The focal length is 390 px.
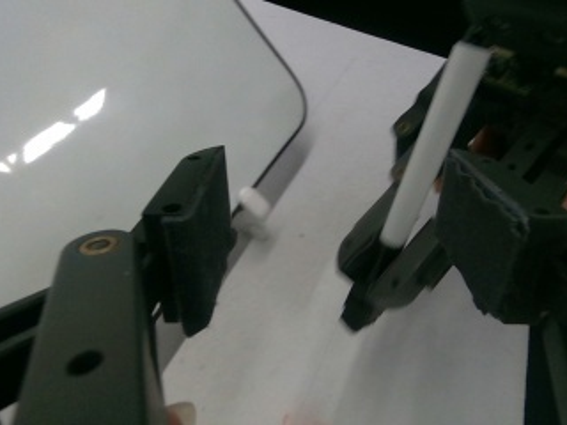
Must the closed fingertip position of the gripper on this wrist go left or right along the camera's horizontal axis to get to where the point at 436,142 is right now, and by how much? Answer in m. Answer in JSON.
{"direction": "right", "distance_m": 0.038}

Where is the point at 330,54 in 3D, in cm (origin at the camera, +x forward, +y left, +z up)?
(41.9, -5.2, 17.4)

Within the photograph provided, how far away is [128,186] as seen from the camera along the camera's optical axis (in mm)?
195

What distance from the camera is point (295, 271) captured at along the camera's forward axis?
245 mm

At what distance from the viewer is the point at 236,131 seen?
24.6cm

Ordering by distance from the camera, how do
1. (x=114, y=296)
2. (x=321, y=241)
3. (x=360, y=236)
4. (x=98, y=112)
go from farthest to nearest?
1. (x=321, y=241)
2. (x=98, y=112)
3. (x=360, y=236)
4. (x=114, y=296)

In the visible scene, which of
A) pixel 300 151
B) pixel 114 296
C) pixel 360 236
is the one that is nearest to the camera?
pixel 114 296

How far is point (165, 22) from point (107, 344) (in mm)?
221

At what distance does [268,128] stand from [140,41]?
0.090 meters

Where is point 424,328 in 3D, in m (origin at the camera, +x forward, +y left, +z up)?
(0.226, -0.085, -0.070)

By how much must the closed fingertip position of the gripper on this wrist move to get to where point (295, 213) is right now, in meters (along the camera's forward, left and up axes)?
(0.167, 0.004, -0.005)

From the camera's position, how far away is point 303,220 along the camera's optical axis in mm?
271

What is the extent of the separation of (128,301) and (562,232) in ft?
0.266

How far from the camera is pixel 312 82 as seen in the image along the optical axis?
1.249 feet

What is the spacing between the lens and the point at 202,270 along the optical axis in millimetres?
85

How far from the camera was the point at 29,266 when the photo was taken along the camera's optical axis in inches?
6.39

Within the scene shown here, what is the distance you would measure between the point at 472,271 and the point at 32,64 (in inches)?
7.87

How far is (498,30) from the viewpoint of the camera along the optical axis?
13.0cm

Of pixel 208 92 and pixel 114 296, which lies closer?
pixel 114 296

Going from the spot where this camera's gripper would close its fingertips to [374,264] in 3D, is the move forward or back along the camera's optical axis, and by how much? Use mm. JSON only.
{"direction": "forward", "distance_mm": 42}

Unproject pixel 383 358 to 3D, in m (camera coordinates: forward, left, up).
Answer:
(0.213, -0.057, -0.083)

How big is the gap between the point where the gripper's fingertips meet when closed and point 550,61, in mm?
97

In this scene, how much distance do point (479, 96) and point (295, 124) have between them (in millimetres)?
146

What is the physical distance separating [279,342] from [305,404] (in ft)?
0.115

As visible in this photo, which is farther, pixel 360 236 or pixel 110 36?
pixel 110 36

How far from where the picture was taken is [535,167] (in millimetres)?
134

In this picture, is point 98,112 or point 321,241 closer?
point 98,112
